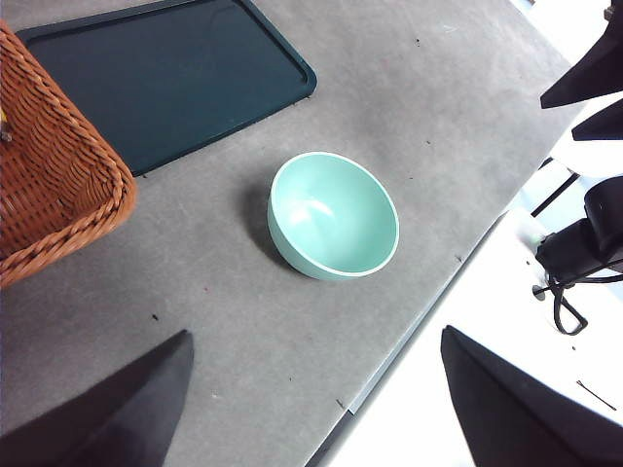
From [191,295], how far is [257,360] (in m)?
0.072

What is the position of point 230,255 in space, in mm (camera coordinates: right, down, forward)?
(-75, 18, 375)

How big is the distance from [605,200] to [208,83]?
0.427m

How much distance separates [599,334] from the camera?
53.4 cm

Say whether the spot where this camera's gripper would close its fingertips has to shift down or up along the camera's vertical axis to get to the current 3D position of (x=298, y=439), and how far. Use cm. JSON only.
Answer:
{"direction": "down", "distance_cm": 12.3}

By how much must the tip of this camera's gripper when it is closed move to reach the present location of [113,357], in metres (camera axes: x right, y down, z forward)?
(-0.141, 0.055, 0.180)

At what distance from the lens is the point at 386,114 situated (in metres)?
0.554

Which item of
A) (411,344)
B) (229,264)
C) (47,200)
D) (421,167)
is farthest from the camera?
(421,167)

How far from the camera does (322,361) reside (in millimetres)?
367

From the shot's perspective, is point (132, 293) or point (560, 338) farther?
point (560, 338)

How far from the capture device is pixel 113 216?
0.930 ft

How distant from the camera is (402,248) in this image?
464mm

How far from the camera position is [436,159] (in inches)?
21.88

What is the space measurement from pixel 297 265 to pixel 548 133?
1.779 feet

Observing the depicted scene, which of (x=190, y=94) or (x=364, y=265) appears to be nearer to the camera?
(x=364, y=265)

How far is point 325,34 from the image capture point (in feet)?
1.884

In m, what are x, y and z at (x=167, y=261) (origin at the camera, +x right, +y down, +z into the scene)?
(-0.119, 0.021, 0.350)

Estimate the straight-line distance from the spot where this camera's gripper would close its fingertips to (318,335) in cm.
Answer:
25.9

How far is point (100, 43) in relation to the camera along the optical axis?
0.412 meters

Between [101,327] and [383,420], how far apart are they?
230 millimetres

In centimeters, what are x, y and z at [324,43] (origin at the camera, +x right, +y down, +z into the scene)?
(0.7, -24.4, 56.5)

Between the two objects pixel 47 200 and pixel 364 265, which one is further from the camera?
pixel 364 265

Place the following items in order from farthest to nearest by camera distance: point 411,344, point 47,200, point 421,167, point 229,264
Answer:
point 421,167, point 411,344, point 229,264, point 47,200

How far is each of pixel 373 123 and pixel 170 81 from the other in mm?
235

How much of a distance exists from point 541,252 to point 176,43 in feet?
1.579

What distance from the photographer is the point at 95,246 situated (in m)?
0.332

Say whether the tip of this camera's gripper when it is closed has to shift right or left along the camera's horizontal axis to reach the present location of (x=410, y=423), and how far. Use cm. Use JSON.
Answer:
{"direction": "right", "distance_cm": 7.6}
